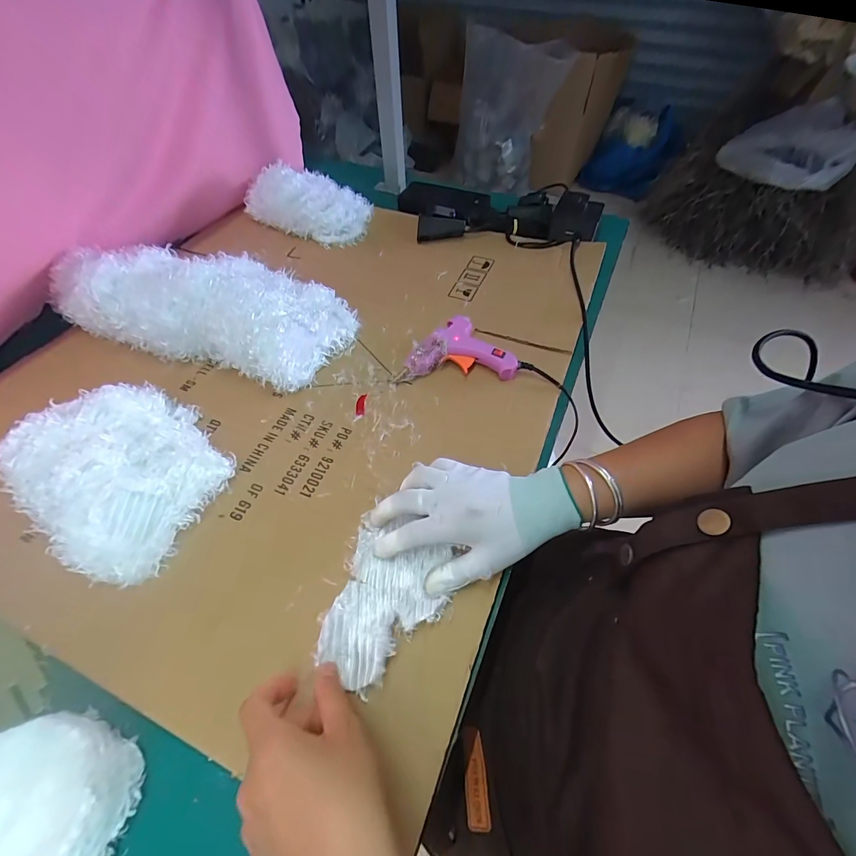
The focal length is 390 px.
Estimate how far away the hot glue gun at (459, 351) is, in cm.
46.9
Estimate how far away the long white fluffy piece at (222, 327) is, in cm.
48.9
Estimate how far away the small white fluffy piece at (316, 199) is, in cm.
63.5
